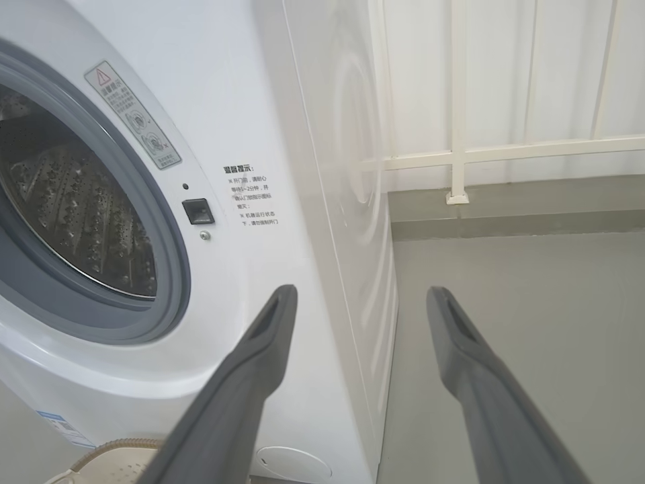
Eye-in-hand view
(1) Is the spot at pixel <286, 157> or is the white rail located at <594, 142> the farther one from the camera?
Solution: The white rail located at <594, 142>.
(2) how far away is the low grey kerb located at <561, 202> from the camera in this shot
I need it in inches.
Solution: About 38.8 inches.
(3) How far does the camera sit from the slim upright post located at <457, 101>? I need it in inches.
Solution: About 38.4 inches.
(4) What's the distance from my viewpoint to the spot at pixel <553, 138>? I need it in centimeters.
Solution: About 98.5 centimeters.
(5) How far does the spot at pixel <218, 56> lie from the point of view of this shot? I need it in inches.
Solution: About 8.2 inches.
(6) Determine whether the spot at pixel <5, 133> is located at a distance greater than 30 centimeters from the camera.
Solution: Yes.
